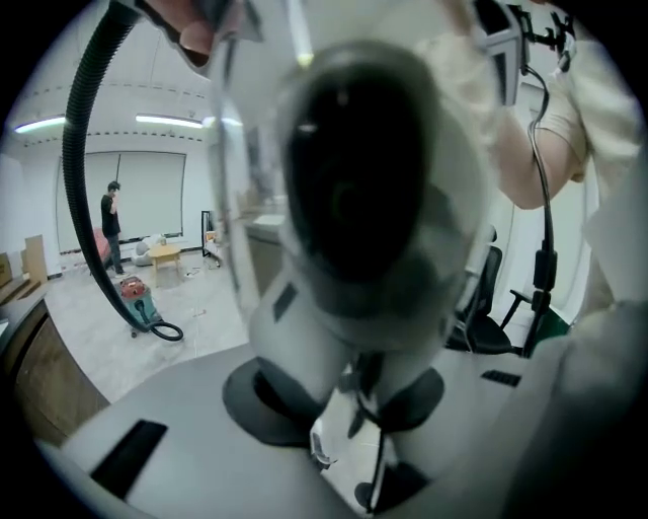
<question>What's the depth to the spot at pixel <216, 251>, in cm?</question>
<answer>approx. 240.3 centimetres</answer>
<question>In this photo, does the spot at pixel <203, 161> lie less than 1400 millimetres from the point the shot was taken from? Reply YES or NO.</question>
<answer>NO</answer>
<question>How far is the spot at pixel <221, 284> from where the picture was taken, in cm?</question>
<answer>approx. 188.1 centimetres</answer>
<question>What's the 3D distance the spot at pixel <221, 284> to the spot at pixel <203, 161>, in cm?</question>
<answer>approx. 351.4 centimetres</answer>
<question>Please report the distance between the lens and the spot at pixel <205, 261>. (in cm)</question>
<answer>approx. 265.0 centimetres</answer>
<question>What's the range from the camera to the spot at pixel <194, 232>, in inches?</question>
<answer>approx. 129.3 inches</answer>
